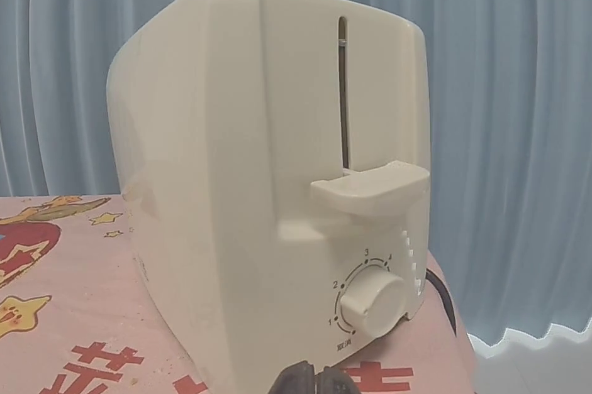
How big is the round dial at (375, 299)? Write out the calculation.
True size ~ 2.7 cm
Endpoints: (355, 331), (393, 272)
Size in the image = sqrt((393 - 355)**2 + (331 - 272)**2) = 70 px
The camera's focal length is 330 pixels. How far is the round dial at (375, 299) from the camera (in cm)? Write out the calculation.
Depth = focal length * true size / size in the image = 330 * 2.7 / 70 = 12.7 cm
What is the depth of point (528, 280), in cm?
99.1
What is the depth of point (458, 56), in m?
0.81
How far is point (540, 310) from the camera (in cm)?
102.2
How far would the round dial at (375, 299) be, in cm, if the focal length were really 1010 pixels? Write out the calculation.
Depth = focal length * true size / size in the image = 1010 * 2.7 / 70 = 39.0 cm
